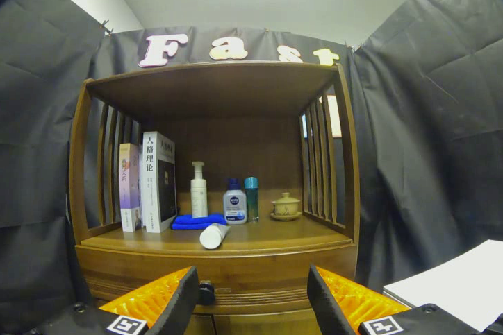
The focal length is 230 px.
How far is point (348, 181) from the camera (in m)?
0.38
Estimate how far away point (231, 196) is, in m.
0.59
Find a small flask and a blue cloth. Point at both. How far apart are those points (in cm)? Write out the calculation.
Small flask: at (251, 184), depth ≈ 60.9 cm
Blue cloth: at (187, 222), depth ≈ 52.6 cm
Difference across the image ≈ 18.8 cm
Depth difference = 60.9 - 52.6 = 8.3 cm
Distance = sqrt(difference across the image^2 + depth difference^2) = sqrt(18.8^2 + 8.3^2) = 20.6 cm
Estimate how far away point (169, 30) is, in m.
1.13
